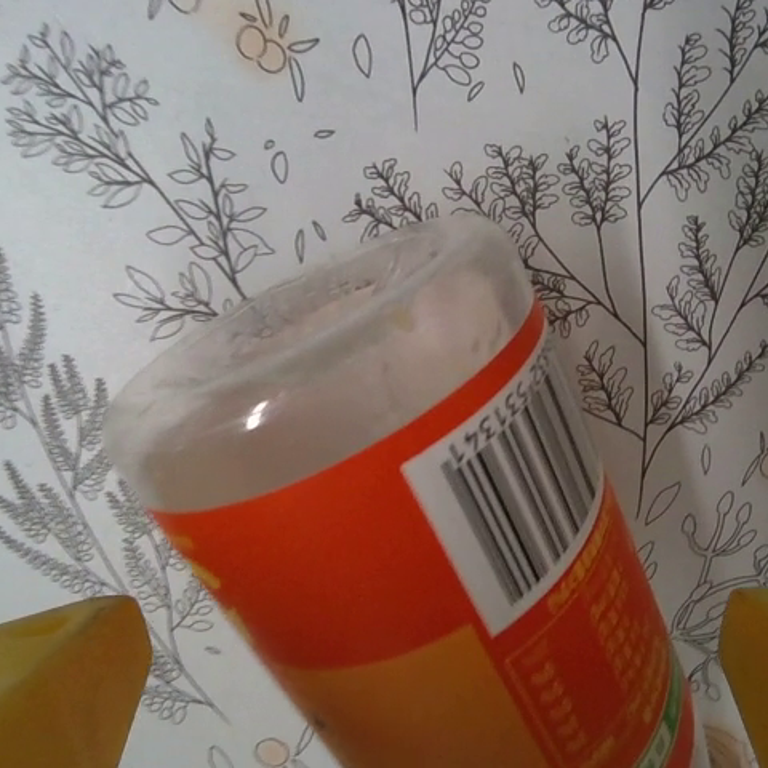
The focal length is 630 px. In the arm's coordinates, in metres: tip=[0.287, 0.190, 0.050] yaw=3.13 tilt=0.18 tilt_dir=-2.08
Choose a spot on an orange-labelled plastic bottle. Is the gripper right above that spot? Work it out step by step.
Orange-labelled plastic bottle: pixel (439, 544)
Spot straight below the gripper: (435, 621)
Offset right in the image: about -0.001 m
Offset up in the image: about 0.026 m
Image right, in the arm's axes = (cos(yaw), sin(yaw)) = (cos(3.13), sin(3.13)) = (-1.000, 0.012)
Image up, in the arm's axes = (-sin(yaw), cos(yaw)) = (-0.012, -1.000)
Move = offset right * image right + offset up * image up = -0.001 * (-1.000, 0.012) + 0.026 * (-0.012, -1.000) = (0.001, -0.026) m
Goal = tip + move = (0.287, 0.190) + (0.001, -0.026) = (0.288, 0.164) m
Distance to move = sqrt(0.001^2 + (-0.026)^2) = 0.026 m
Lined up (within 0.02 m)? 0.026 >= 0.02, so no
